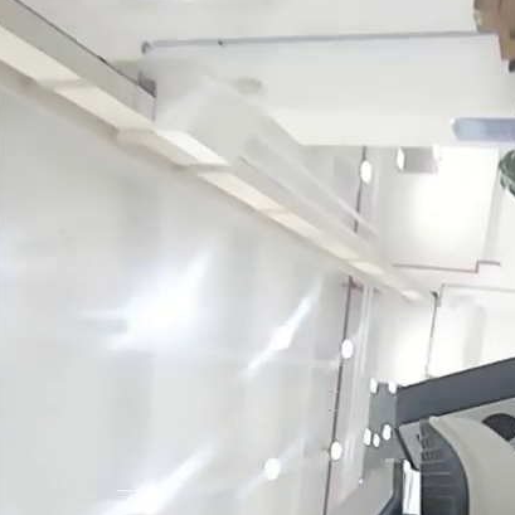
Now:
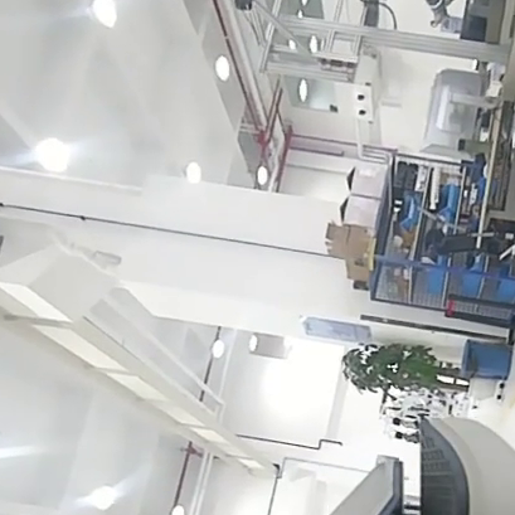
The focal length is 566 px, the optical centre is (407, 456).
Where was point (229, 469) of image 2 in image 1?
[390, 300]
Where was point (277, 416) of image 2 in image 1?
[432, 239]
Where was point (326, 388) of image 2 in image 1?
[482, 201]
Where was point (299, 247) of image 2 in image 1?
[442, 29]
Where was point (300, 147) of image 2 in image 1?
out of view
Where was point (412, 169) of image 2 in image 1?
out of view
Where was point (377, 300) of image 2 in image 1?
out of view
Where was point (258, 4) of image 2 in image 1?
out of view
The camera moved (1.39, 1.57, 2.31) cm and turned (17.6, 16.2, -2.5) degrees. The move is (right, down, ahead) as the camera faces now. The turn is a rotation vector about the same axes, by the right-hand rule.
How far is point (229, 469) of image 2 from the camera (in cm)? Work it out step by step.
In image 1: (390, 300)
Lens distortion: small
With the camera's turn undone = (390, 300) rotated by (-17.6, -16.2, 2.5) degrees = (230, 471)
Disparity in y = 471 - 469 = 2 px, too small to triangulate
Depth by eye: about 753.0 cm
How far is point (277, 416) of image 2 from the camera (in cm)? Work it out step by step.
In image 1: (432, 239)
Lens distortion: small
With the camera's turn undone = (432, 239) rotated by (-17.6, -16.2, 2.5) degrees = (277, 418)
Disparity in y = 418 - 416 = 2 px, too small to triangulate
Depth by eye: about 730.6 cm
